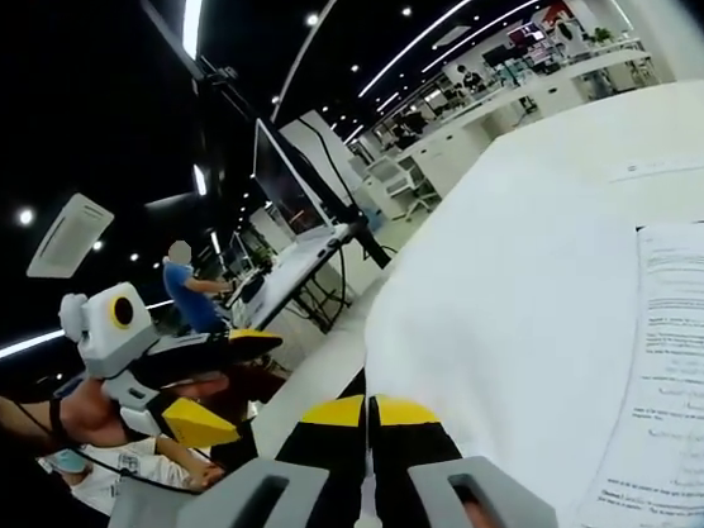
From the camera's viewpoint, is the point at (469, 119) closer in than the point at (380, 142)? Yes or no?
yes
Please compare the point at (248, 210) and the point at (286, 129) and say which is nearer to the camera.
the point at (286, 129)
From where this photo was taken, how far away is the point at (199, 285) (feet)? Round it. Write numbers in words.
six feet
How far into the scene is the point at (165, 215), counting from the camera (feet)? Round it. Write numbers in words.
four feet
How far does the point at (165, 215) sit from the point at (248, 210) (feet)? Round it. Write numbers in words.
thirteen feet
0.83 feet — is the point at (317, 213) closer than that to the camera? Yes or no?
no
